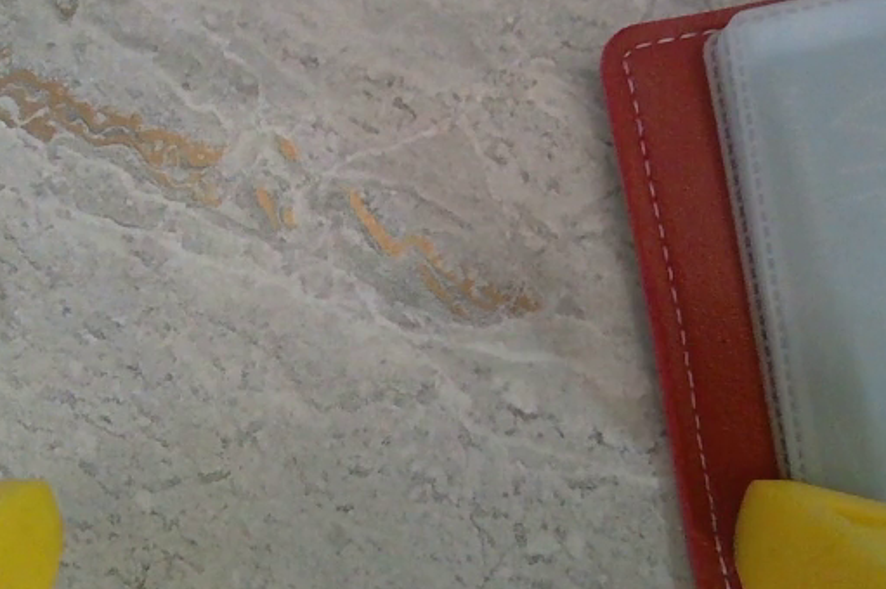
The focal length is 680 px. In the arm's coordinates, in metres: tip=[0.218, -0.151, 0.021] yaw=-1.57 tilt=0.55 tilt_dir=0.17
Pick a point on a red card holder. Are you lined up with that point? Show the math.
Red card holder: at (652, 63)
Going straight down, the gripper lands at: (402, 502)
Offset right in the picture ≈ 0.038 m
Offset up in the picture ≈ 0.064 m
Picture right, in the arm's axes = (cos(yaw), sin(yaw)) = (cos(-1.57), sin(-1.57)) = (0.001, -1.000)
Picture up, in the arm's axes = (-sin(yaw), cos(yaw)) = (1.000, 0.001)
Move = offset right * picture right + offset up * picture up = 0.038 * (0.001, -1.000) + 0.064 * (1.000, 0.001) = (0.064, -0.038) m
Target = tip + move = (0.218, -0.151) + (0.064, -0.038) = (0.282, -0.189) m
Length of the move = sqrt(0.064^2 + (-0.038)^2) = 0.074 m
Lined up (within 0.02 m)? 0.074 >= 0.02, so no
